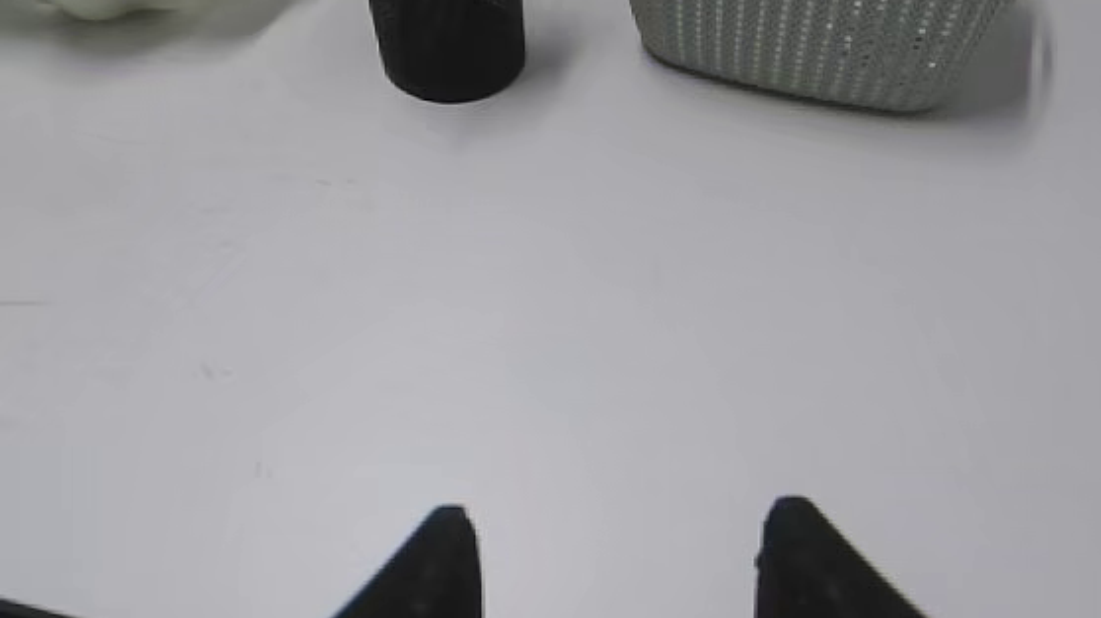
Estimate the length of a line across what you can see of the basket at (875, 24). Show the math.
Real size ≈ 16.9 cm
Edge pixels: (638, 26), (989, 26)
Apparent size = 989 − 638 = 351 px
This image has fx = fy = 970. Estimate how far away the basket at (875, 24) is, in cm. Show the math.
Distance from the camera = focal length × real size / apparent size = 970 × 16.9 / 351 = 46.7 cm
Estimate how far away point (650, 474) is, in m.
0.369
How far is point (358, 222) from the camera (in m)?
0.440
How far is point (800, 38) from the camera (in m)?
0.463
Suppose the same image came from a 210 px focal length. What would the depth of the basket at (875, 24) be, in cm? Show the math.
Distance from the camera = focal length × real size / apparent size = 210 × 16.9 / 351 = 10.1 cm
